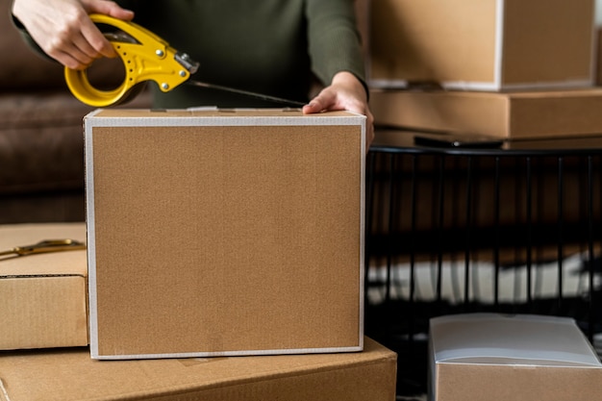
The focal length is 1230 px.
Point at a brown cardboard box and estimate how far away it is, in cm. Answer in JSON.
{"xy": [225, 233], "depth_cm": 160.7}
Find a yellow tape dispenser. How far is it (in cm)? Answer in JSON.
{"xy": [136, 64], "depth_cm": 177.1}
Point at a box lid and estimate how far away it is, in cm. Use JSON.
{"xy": [510, 340], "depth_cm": 175.2}
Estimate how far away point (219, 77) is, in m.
2.26
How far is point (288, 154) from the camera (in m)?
1.60
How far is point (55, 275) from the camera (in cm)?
165.1
